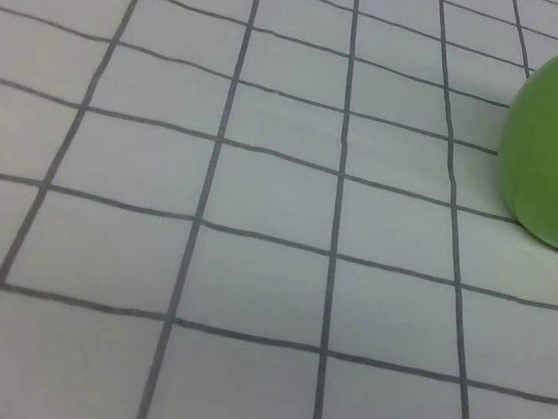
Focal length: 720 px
Input: I'd like the distance from the camera to the surface at (344, 22). Report lengths in centimetres. Number only.
Output: 34.4
Input: In the actual world, the surface at (178, 148) is how far from the surface at (92, 270), in centimetres? Number only.
Output: 6.0
Input: Which is nearer to us in this shot, the surface at (70, 57) or the surface at (444, 58)?
Output: surface at (70, 57)
